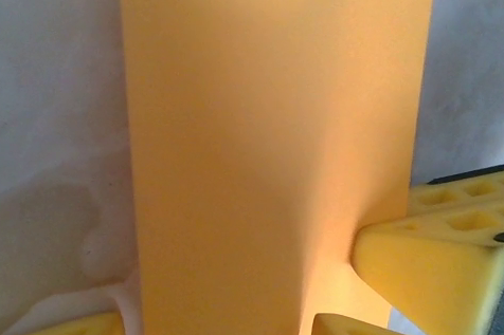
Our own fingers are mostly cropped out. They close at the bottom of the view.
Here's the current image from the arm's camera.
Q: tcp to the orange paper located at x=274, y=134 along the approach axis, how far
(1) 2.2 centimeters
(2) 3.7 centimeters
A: (1) 2.2 centimeters
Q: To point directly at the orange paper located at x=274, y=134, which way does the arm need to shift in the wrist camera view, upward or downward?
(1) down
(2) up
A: (2) up
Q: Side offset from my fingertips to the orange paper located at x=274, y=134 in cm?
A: Right: 1.3 centimeters.
